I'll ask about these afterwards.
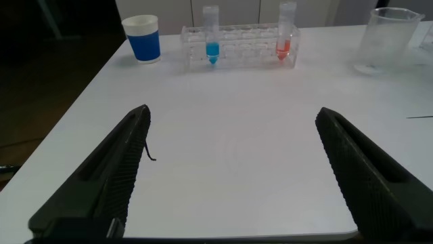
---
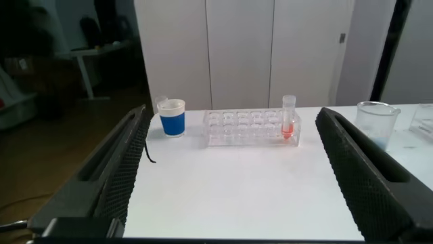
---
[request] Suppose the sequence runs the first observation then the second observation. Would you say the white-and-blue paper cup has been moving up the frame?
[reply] No
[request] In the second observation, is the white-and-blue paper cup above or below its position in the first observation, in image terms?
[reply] Below
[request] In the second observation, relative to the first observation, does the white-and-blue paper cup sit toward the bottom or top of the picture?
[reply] Bottom
